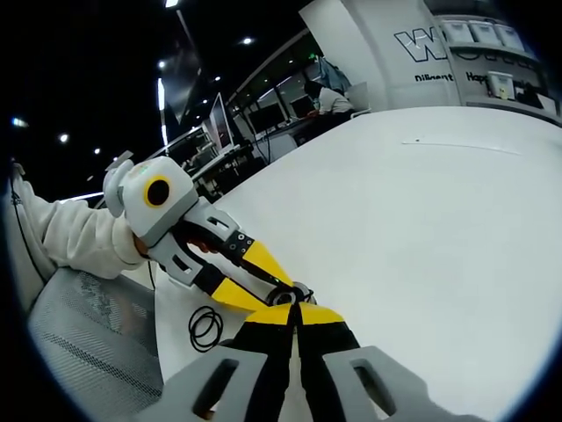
Operator: depth of the spot at pixel (273,298)
Robot: 5.5 inches from the camera.
Operator: I want the depth gap: how far behind the spot at pixel (371,201) is the spot at pixel (234,145)?
Robot: 18.1 inches more distance.
Operator: Is the spot at pixel (198,342) in front of the spot at pixel (407,308), as seen from the camera? (yes/no)
Robot: No.
Operator: Need the farther of the spot at pixel (208,185) and the spot at pixel (443,225) from the camera.
Robot: The spot at pixel (208,185) is the farther one.
Operator: Find the distance between the spot at pixel (443,225) and the spot at pixel (407,308).
Robot: approx 3.7 inches
Operator: how far away is the spot at pixel (208,185) from the spot at pixel (371,201)
Robot: Roughly 154.2 inches.
Operator: I want to know how far the spot at pixel (234,145) is from the spot at pixel (198,342).
Robot: They're about 27.1 inches apart.
